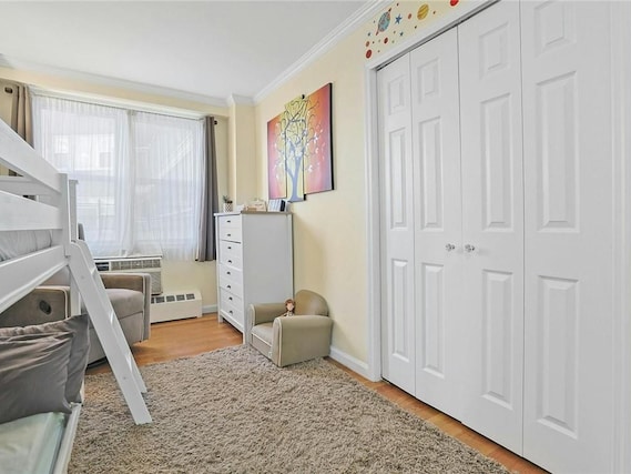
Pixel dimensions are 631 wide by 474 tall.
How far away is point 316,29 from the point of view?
2555 mm

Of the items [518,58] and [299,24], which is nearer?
[518,58]

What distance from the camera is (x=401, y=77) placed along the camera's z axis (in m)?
2.09

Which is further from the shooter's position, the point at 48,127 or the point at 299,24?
the point at 48,127

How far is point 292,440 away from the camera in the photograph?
1.66 meters

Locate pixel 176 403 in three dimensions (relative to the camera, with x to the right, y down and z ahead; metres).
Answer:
(-0.79, 0.95, 2.02)

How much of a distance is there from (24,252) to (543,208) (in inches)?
74.8

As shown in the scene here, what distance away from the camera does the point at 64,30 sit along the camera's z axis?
2560 millimetres

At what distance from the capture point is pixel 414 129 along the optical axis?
2017 millimetres

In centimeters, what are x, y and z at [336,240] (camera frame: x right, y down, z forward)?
(16, 3, 268)

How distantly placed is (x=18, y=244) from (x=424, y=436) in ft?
5.88

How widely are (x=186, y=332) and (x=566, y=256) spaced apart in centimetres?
313

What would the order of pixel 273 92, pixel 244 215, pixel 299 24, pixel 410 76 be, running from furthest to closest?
pixel 273 92 → pixel 244 215 → pixel 299 24 → pixel 410 76

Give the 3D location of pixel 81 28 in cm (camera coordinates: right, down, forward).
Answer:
(-167, -149, 253)

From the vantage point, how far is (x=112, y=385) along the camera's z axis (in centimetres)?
226

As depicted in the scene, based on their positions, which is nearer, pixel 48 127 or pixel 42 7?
pixel 42 7

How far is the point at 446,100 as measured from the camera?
1814mm

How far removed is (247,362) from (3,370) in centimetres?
157

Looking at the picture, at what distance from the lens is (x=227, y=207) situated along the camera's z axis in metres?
3.79

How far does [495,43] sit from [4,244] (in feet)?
6.50

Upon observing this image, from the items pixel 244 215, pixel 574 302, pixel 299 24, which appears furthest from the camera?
pixel 244 215

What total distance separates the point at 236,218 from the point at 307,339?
126 cm

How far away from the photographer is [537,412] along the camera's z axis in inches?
58.1
